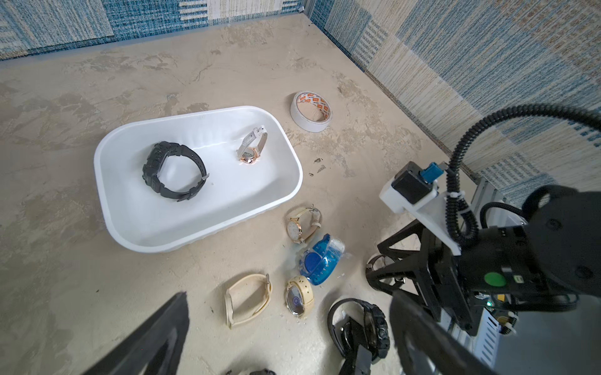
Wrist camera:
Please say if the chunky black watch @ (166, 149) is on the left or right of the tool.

left

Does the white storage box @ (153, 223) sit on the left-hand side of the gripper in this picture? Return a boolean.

true

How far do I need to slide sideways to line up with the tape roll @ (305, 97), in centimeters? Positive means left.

-3.4

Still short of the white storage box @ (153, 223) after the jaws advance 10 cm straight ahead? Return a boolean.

true

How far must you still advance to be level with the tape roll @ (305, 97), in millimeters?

431

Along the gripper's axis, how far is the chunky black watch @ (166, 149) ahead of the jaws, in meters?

0.212

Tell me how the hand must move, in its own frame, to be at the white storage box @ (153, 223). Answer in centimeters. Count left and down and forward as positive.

[18.3, 8.5, 16.5]

